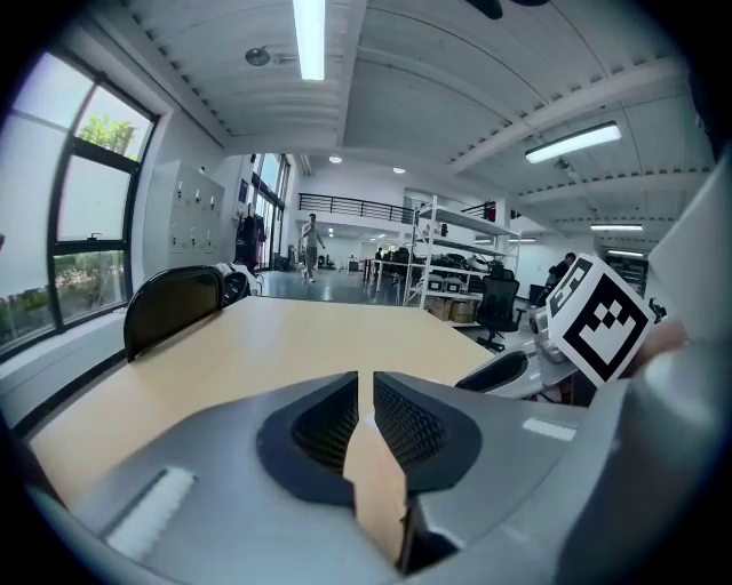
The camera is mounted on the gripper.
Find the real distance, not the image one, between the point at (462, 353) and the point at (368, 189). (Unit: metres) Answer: 4.87m.
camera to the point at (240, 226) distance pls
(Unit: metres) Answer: 2.28m.
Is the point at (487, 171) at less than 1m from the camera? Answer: No.
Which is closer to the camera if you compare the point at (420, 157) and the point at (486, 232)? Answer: The point at (420, 157).
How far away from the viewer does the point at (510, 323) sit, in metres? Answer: 1.66m.
